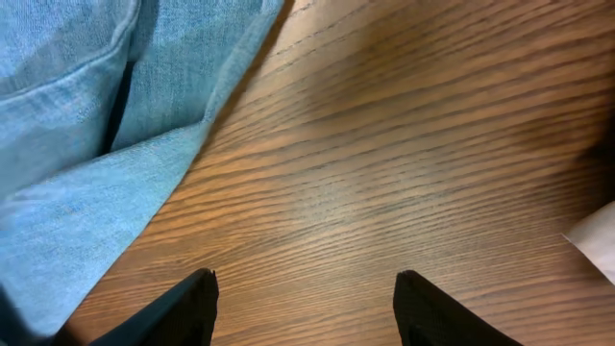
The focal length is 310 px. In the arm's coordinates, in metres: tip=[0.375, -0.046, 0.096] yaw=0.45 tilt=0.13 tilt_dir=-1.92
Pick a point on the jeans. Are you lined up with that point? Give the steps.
Jeans: pixel (122, 68)
Where the gripper would land: (321, 145)
Offset right in the image ≈ -0.112 m
Offset up in the image ≈ 0.042 m
Image right, in the arm's axes = (cos(yaw), sin(yaw)) = (cos(0.45), sin(0.45)) = (0.900, 0.435)
Image up, in the arm's axes = (-sin(yaw), cos(yaw)) = (-0.435, 0.900)
Move = offset right · image right + offset up · image up = -0.112 · (0.900, 0.435) + 0.042 · (-0.435, 0.900) = (-0.119, -0.011) m
Target = tip + move = (0.375, -0.046) + (-0.119, -0.011) = (0.256, -0.057) m
Distance to move = √((-0.119)² + (-0.011)²) = 0.120 m
Lined up (within 0.02 m)? 0.120 ≥ 0.02, so no
